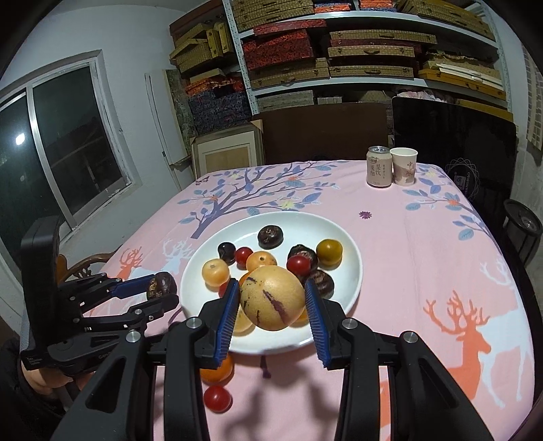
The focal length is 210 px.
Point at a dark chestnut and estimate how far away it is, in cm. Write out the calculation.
Location: (270, 236)
Endpoints: (257, 239), (283, 233)
Apparent size = sqrt((283 - 257)**2 + (239 - 233)**2) = 27 px
Physical size ~ 4.3 cm
Depth = focal length * physical size / apparent size = 210 * 4.3 / 27 = 33.4 cm
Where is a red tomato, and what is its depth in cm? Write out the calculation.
Location: (298, 265)
Endpoints: (289, 258), (309, 272)
Apparent size = sqrt((309 - 289)**2 + (272 - 258)**2) = 24 px
Physical size ~ 3.1 cm
Depth = focal length * physical size / apparent size = 210 * 3.1 / 24 = 27.1 cm
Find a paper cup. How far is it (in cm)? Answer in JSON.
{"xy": [404, 158], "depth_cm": 39.1}
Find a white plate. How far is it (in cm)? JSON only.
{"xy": [306, 228], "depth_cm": 35.4}
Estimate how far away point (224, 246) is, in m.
0.328
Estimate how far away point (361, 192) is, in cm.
45.0
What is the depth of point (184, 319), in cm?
27.1
